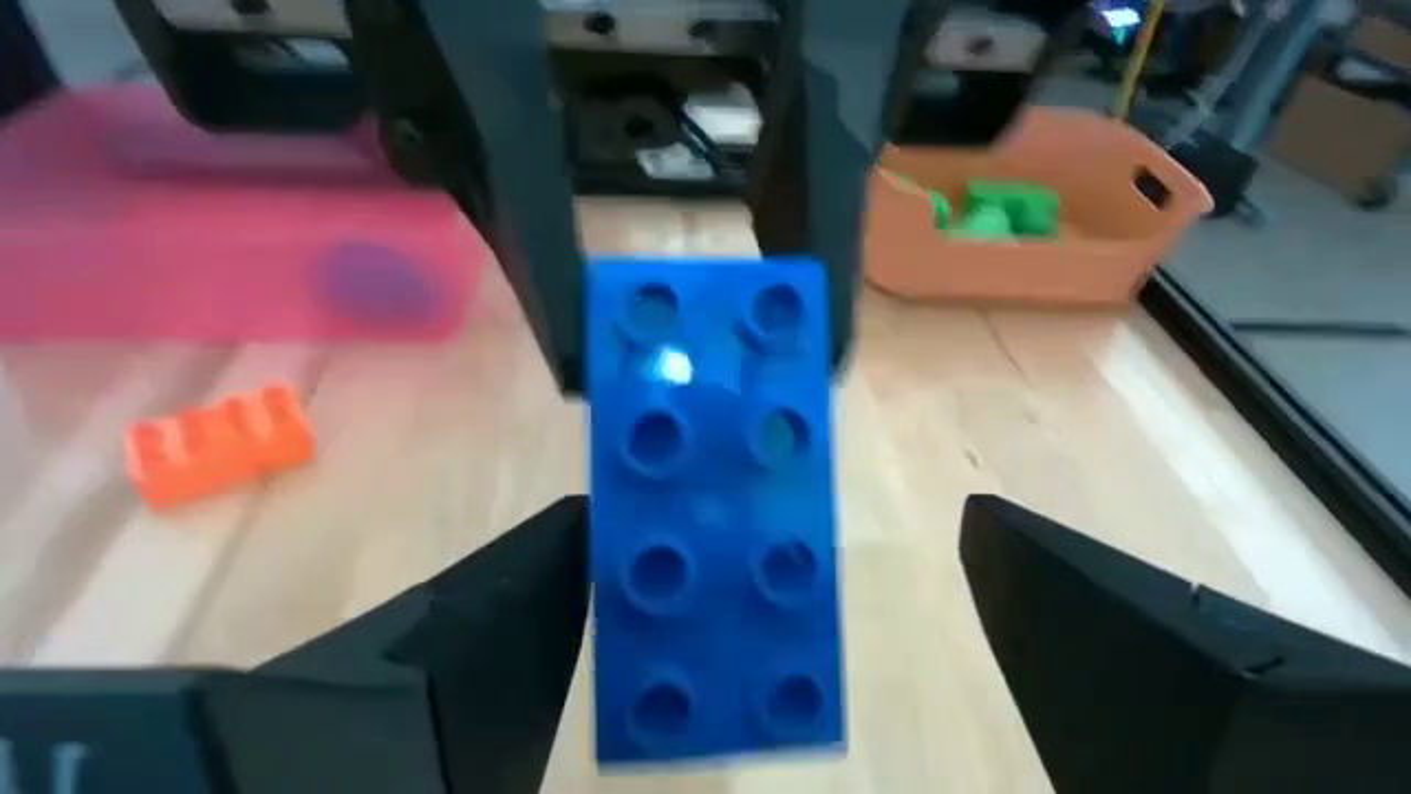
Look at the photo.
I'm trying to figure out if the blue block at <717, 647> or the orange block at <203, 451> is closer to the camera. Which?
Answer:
blue block
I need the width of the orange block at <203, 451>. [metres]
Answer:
0.036
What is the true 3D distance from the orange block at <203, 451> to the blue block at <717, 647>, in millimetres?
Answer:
284
